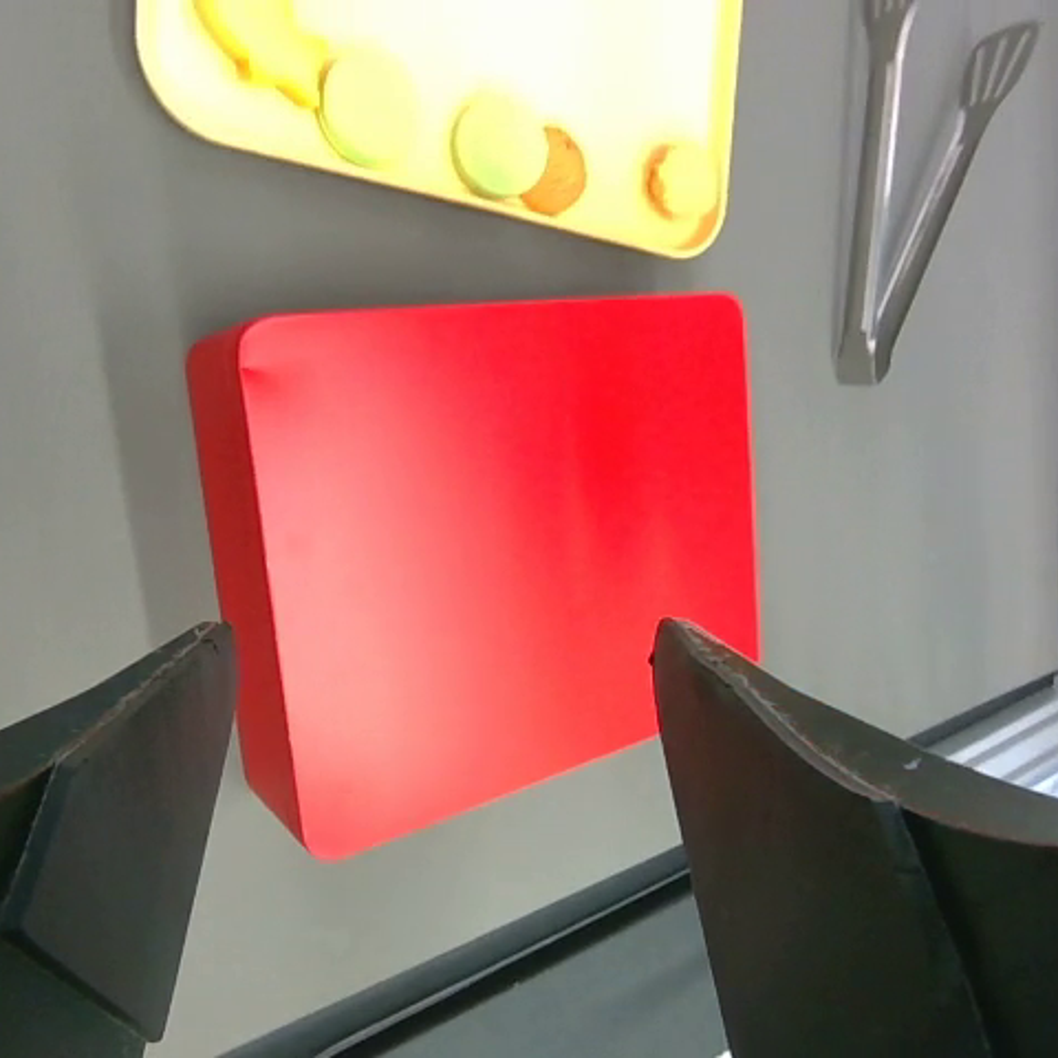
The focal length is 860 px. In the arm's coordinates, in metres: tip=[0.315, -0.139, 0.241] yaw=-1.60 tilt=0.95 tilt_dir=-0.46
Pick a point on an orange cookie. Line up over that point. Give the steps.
Orange cookie: pixel (560, 188)
Where the gripper would land: (161, 560)
Offset right in the image ≈ 0.187 m
Offset up in the image ≈ 0.175 m
Image right, in the arm's axes = (cos(yaw), sin(yaw)) = (cos(-1.60), sin(-1.60)) = (-0.029, -1.000)
Image up, in the arm's axes = (-sin(yaw), cos(yaw)) = (1.000, -0.029)
Move = offset right × image right + offset up × image up = 0.187 × (-0.029, -1.000) + 0.175 × (1.000, -0.029) = (0.170, -0.192) m
New position = tip + move = (0.315, -0.139) + (0.170, -0.192) = (0.485, -0.331) m
Length of the move = √(0.170² + (-0.192)²) = 0.256 m
Already lined up (within 0.02 m)? 0.256 ≥ 0.02, so no
